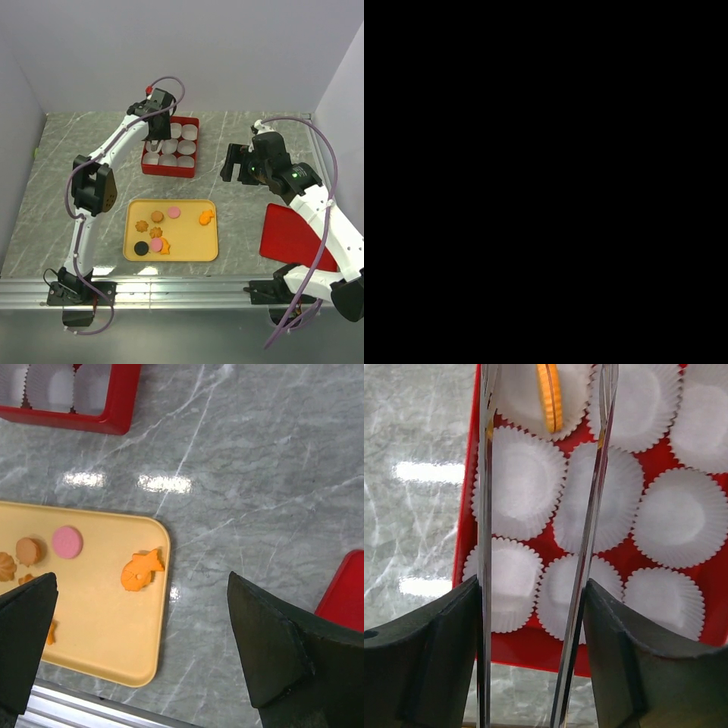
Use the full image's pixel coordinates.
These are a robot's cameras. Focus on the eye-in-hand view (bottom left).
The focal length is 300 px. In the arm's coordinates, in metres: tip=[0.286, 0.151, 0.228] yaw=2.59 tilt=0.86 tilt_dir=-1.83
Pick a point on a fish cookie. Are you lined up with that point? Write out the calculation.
Fish cookie: pixel (141, 570)
Going straight down, the gripper lands at: (206, 548)
Gap right in the image ≈ -0.075 m
Gap up in the image ≈ -0.026 m
Image right, in the arm's axes = (cos(yaw), sin(yaw)) = (cos(2.59), sin(2.59)) = (-0.852, 0.524)
Image up, in the arm's axes = (-sin(yaw), cos(yaw)) = (-0.524, -0.852)
Move = gap right · image right + gap up · image up = -0.075 · (-0.852, 0.524) + (-0.026) · (-0.524, -0.852) = (0.078, -0.017) m
Goal = tip + move = (0.286, 0.151) + (0.078, -0.017) = (0.364, 0.134) m
Length of the move = √(0.078² + (-0.017)²) = 0.080 m
Lined up (within 0.02 m)? 0.080 ≥ 0.02, so no
